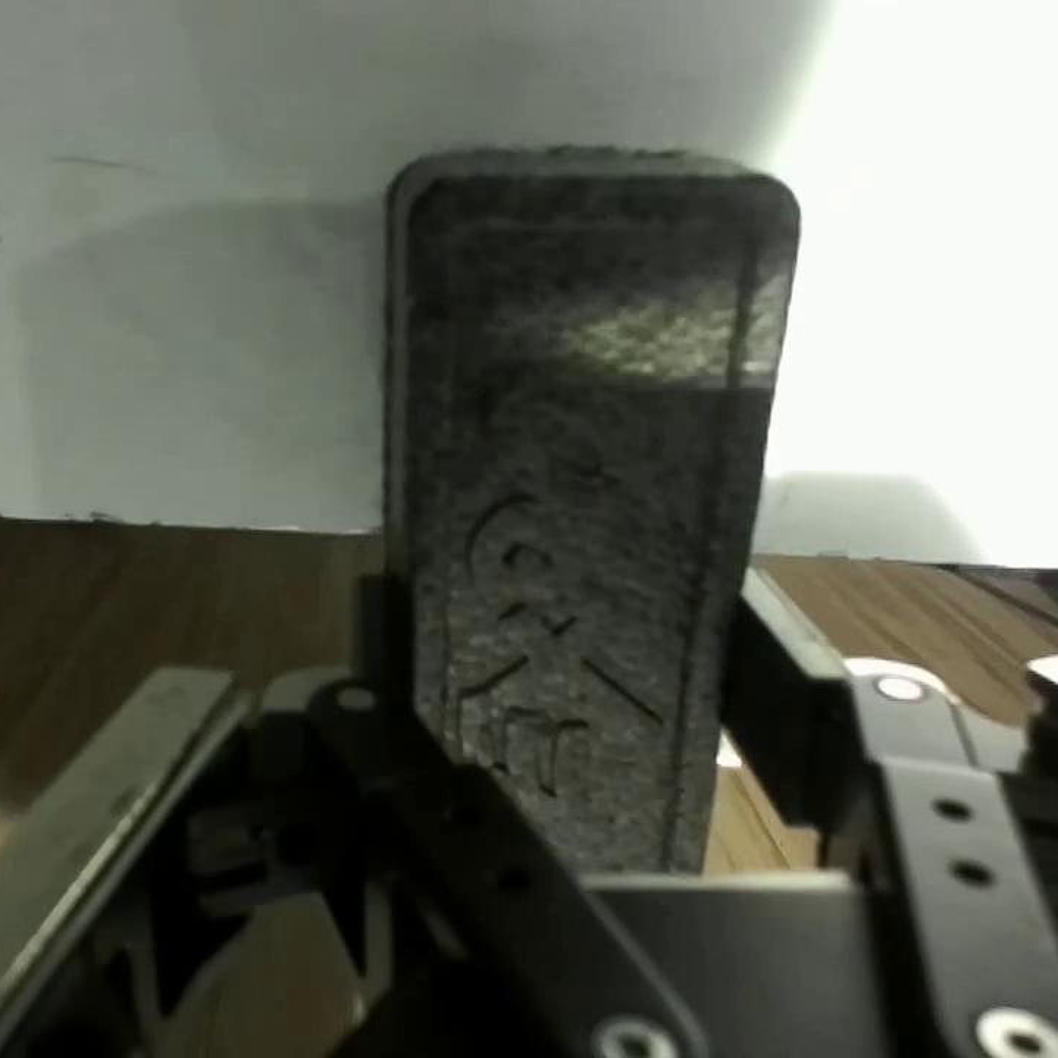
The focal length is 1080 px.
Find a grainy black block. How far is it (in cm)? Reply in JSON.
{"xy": [587, 262], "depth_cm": 14.1}
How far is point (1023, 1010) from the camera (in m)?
0.072
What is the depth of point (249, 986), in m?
0.478
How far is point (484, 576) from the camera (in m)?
0.159
